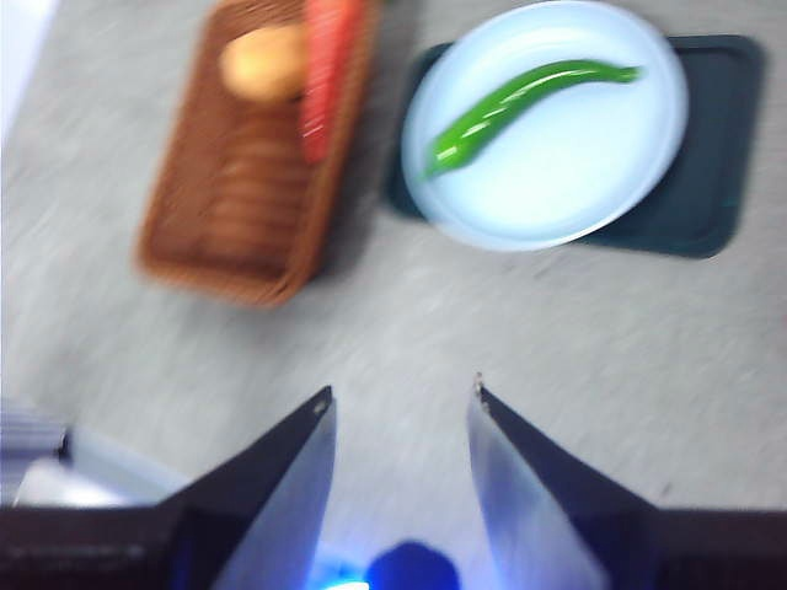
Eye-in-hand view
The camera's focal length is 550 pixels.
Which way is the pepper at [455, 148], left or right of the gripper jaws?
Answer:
Should be right.
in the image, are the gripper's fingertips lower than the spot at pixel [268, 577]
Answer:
Nope.
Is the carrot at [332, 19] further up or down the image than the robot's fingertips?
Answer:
The carrot at [332, 19] is further up in the image.
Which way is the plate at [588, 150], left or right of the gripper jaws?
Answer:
Should be right.
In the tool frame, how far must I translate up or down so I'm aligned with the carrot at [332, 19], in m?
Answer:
It's 0.117 metres up.
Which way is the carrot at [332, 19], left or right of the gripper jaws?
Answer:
Should be left.
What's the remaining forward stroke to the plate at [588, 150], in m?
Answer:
About 0.307 metres, forward only.
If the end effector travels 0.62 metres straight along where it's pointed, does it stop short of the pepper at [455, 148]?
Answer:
nope
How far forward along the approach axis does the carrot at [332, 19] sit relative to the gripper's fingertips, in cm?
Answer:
The carrot at [332, 19] is 39.2 centimetres ahead.
